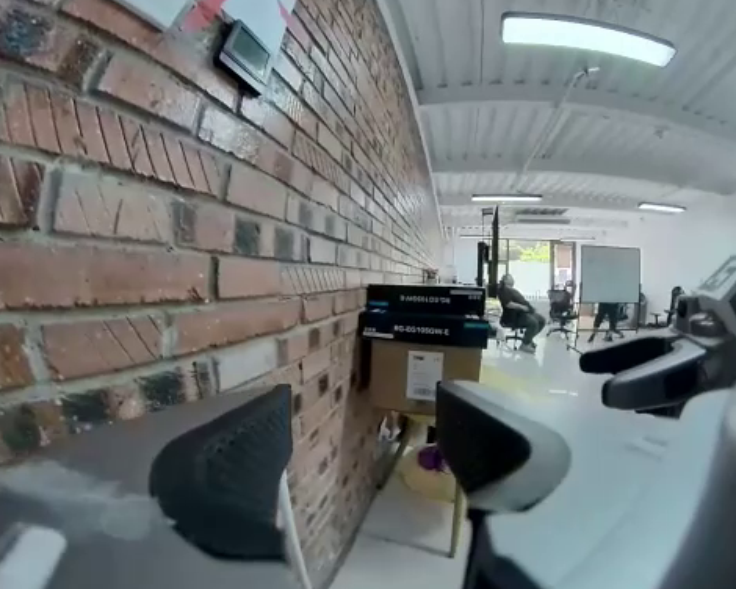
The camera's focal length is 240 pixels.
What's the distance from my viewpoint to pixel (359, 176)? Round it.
0.62 m

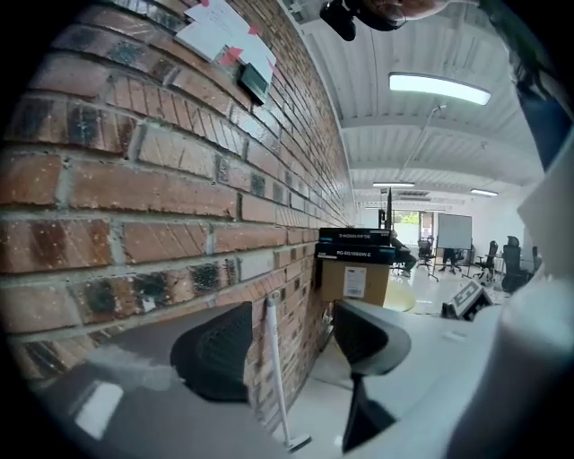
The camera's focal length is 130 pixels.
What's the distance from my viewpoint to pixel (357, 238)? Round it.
0.63 m

